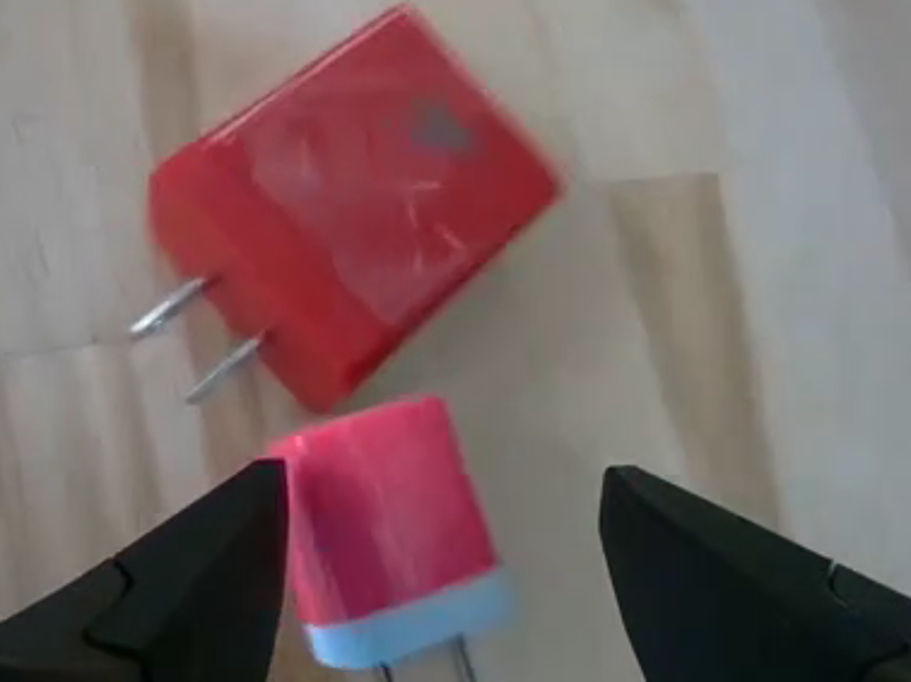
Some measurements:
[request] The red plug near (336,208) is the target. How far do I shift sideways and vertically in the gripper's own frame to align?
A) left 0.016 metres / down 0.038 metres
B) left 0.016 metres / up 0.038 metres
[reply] B
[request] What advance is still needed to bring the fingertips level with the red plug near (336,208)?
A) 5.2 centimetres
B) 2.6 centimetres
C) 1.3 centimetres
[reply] B
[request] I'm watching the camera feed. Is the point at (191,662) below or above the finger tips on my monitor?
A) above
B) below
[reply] B
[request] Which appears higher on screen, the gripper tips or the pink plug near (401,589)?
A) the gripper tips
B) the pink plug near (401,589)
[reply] A
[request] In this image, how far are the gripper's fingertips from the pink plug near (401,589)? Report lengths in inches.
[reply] 0.5 inches
